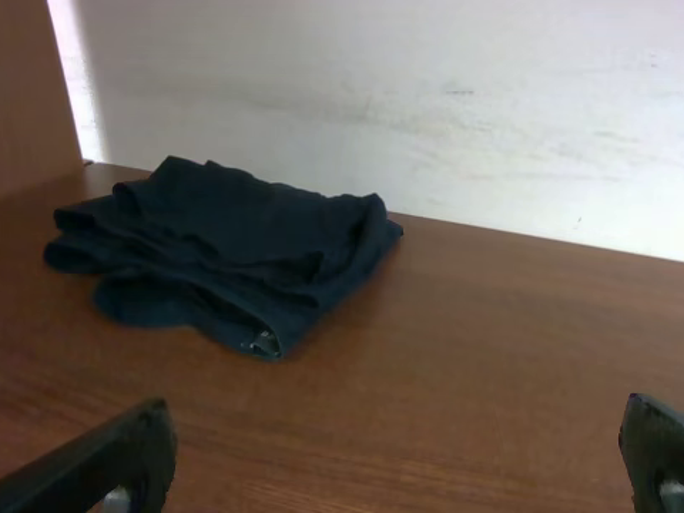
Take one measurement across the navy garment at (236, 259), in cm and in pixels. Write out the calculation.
True span: about 27.0 cm
Edge pixels: (56, 223), (360, 284)
Apparent span = sqrt((360 - 56)^2 + (284 - 223)^2) = 310 px
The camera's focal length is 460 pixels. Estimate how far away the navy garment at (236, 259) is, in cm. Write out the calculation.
Distance from the camera = focal length * true span / apparent span = 460 * 27.0 / 310 = 40.1 cm
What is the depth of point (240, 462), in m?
0.277
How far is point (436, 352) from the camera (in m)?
0.388
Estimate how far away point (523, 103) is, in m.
0.545
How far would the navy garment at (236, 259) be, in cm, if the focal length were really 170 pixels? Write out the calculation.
Distance from the camera = focal length * true span / apparent span = 170 * 27.0 / 310 = 14.8 cm
